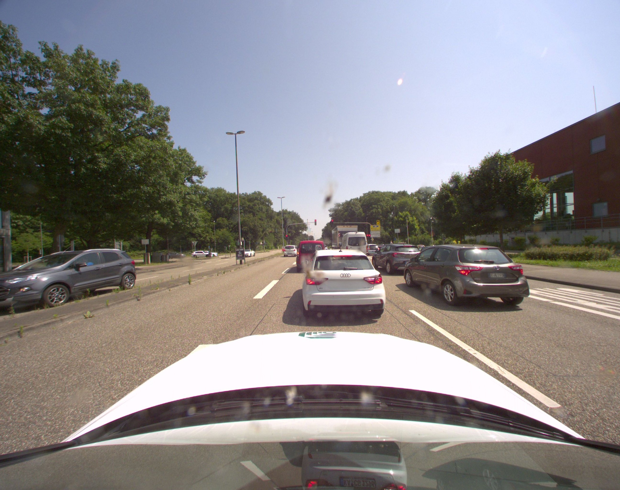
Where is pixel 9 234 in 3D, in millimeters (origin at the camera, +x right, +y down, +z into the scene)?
(-25330, -784, 19275)

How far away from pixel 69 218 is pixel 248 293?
704 inches

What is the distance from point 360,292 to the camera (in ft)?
14.7

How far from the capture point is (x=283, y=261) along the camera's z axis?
22.6 meters

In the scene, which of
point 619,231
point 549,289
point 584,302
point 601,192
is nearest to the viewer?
point 584,302

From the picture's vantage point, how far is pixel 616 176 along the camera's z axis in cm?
1963

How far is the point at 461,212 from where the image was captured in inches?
771

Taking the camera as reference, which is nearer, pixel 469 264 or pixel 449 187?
pixel 469 264

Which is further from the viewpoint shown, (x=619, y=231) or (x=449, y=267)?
(x=619, y=231)

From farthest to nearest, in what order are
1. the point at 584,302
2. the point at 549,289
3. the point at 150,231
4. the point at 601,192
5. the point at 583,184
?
the point at 150,231, the point at 583,184, the point at 601,192, the point at 549,289, the point at 584,302

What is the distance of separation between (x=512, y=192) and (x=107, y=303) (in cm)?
2291

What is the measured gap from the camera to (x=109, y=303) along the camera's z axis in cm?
568

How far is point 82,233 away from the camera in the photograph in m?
27.0

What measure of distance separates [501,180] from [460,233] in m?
8.29

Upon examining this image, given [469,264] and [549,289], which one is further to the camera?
[549,289]

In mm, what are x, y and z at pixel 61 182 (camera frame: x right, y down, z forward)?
(-16423, -3946, 15092)

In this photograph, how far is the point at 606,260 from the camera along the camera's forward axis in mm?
11290

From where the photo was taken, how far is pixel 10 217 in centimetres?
1938

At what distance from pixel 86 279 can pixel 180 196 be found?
15038 mm

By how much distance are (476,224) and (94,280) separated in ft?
79.8

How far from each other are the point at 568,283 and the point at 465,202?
39.2ft

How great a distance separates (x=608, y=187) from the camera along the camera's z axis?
20.2 metres

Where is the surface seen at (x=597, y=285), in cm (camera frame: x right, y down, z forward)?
(929, 135, 761)
